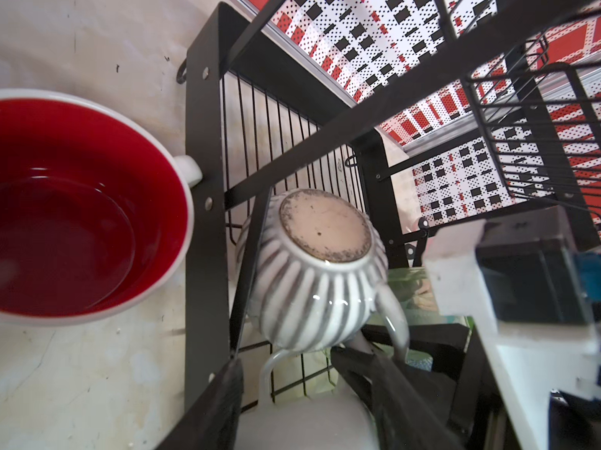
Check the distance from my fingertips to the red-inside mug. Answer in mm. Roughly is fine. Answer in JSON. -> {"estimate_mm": 157}
